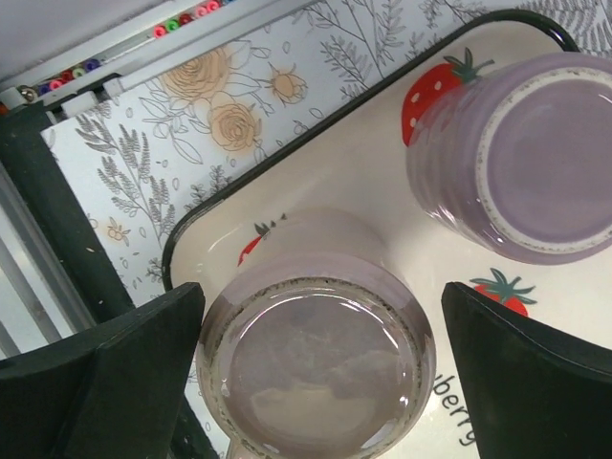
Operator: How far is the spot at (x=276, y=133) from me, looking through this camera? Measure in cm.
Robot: 24.0 centimetres
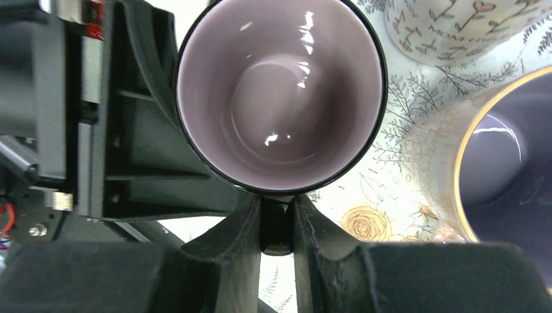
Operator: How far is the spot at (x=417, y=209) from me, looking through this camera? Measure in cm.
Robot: 21.9 centimetres
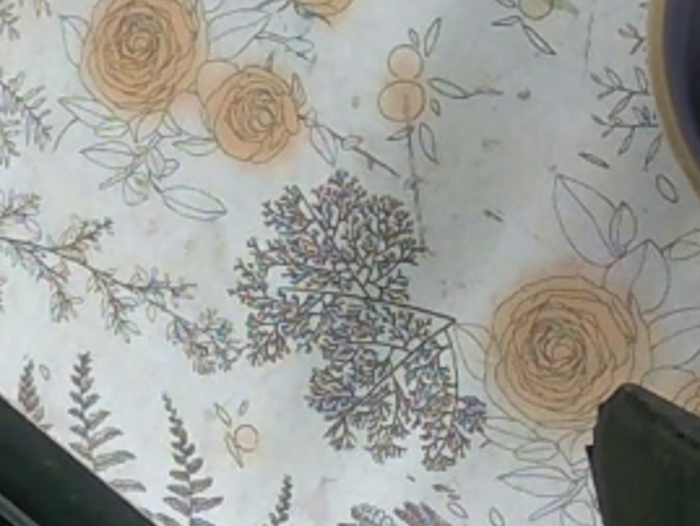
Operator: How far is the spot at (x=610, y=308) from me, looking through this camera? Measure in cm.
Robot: 28.4 centimetres
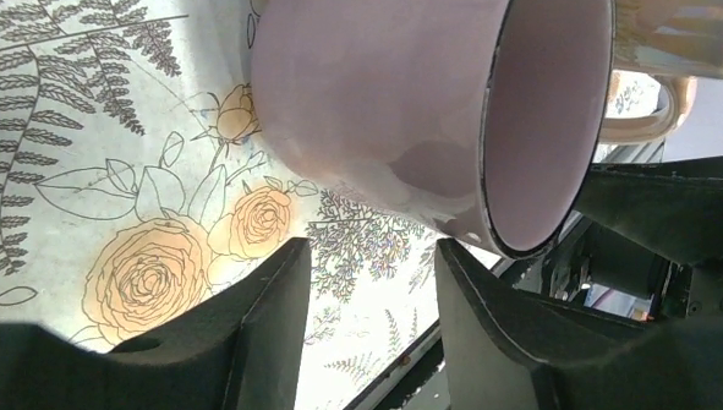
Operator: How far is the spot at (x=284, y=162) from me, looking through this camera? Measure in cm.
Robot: 18.1 centimetres
